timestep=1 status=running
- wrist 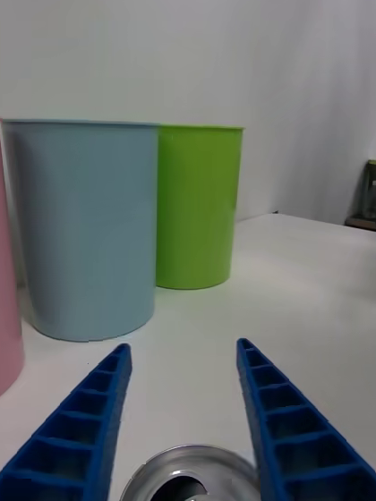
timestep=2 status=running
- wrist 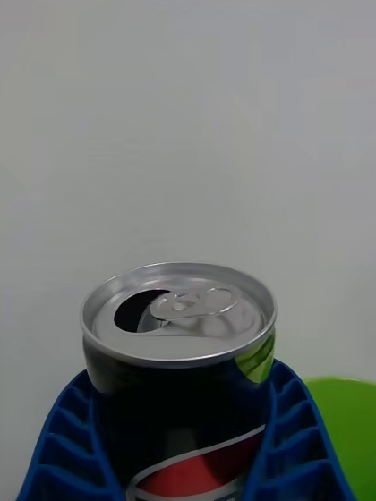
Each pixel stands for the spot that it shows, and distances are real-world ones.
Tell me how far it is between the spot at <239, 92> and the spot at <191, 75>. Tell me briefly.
Looks like 40 mm.
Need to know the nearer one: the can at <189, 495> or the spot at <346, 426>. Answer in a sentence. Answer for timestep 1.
The can at <189, 495> is closer to the camera.
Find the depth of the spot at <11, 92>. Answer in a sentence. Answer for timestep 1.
It's 436 mm away.
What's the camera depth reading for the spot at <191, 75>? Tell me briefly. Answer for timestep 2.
247 mm from the camera.
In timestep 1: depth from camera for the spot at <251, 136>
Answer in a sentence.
The spot at <251, 136> sits about 822 mm away.
